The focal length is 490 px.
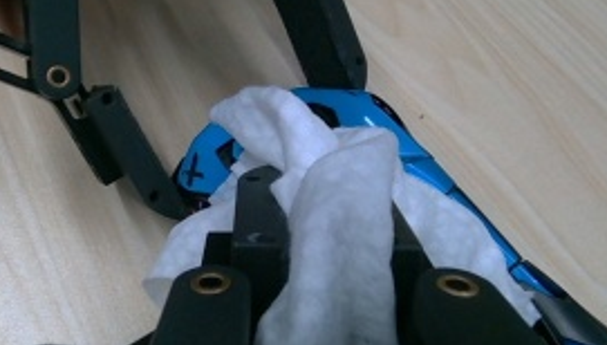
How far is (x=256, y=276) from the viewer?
0.242ft

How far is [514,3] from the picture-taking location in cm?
23.0

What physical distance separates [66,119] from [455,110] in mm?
136

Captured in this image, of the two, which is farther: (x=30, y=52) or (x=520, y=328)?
(x=30, y=52)

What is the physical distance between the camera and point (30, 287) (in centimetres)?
12.4

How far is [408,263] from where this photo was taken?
0.248 ft

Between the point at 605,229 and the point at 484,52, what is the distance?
82 millimetres

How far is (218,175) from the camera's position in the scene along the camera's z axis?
0.391ft

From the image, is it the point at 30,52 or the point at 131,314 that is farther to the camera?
the point at 131,314

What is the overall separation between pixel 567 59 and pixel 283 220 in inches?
7.29

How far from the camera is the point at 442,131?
0.180 meters

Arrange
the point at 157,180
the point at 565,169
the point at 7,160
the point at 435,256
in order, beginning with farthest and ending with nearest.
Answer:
the point at 565,169 → the point at 7,160 → the point at 157,180 → the point at 435,256

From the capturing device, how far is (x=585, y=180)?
18.1 cm

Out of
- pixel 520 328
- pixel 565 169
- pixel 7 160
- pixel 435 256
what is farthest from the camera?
pixel 565 169

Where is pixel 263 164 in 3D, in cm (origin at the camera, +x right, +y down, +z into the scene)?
(-0.8, -0.2, 9.5)

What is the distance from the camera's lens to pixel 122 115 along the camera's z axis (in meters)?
0.113

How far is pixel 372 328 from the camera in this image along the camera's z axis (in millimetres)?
73

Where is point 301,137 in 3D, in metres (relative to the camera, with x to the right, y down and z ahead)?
(-0.001, -0.006, 0.088)

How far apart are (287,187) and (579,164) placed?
0.142m

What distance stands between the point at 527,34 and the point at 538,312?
0.167 m

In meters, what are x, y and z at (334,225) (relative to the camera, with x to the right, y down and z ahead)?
(0.005, 0.008, 0.076)

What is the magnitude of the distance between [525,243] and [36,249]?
0.486 feet

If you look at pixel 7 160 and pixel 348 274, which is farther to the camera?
pixel 7 160
